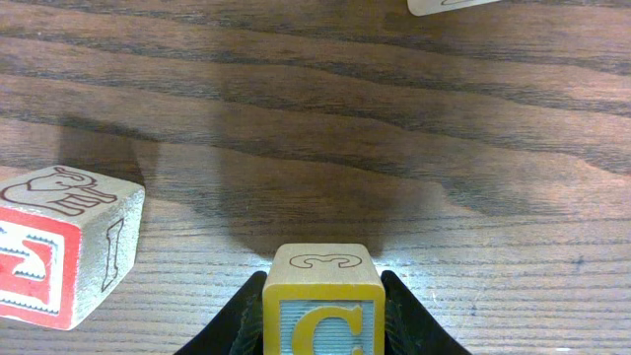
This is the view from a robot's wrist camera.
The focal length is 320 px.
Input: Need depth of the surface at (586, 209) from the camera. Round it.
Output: I'd estimate 10 cm.
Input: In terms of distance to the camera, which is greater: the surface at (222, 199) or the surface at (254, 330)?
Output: The surface at (222, 199).
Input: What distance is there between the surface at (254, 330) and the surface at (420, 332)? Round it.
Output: Around 4 cm.
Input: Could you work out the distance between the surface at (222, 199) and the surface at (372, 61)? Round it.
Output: Looks like 6 cm.
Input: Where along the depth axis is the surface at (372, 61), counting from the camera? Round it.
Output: Close to 9 cm.
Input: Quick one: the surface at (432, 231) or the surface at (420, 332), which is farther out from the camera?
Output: The surface at (432, 231).
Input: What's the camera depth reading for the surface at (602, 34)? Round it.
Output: 9 cm or so.
